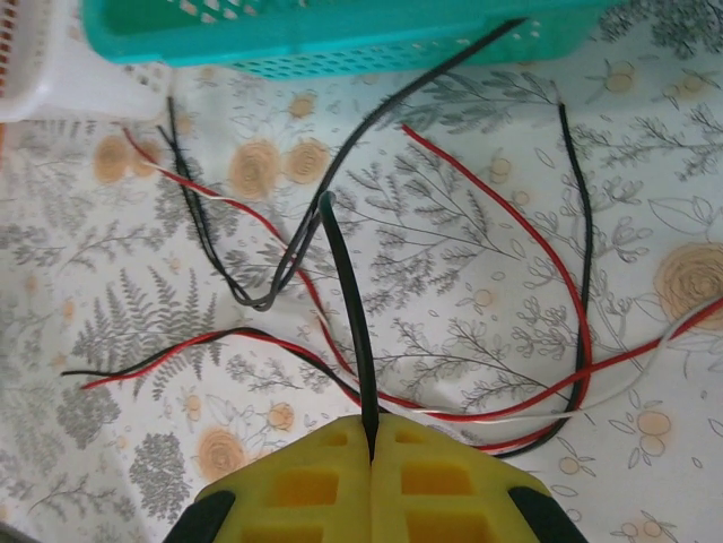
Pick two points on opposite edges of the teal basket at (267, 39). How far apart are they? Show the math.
Real span: about 23.1 cm
Edge pixels: (88, 39), (583, 39)
Span in pixels = 583 - 88 = 495 px
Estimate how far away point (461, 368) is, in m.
0.234
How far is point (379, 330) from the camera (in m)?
0.254
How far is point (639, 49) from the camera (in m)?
0.209
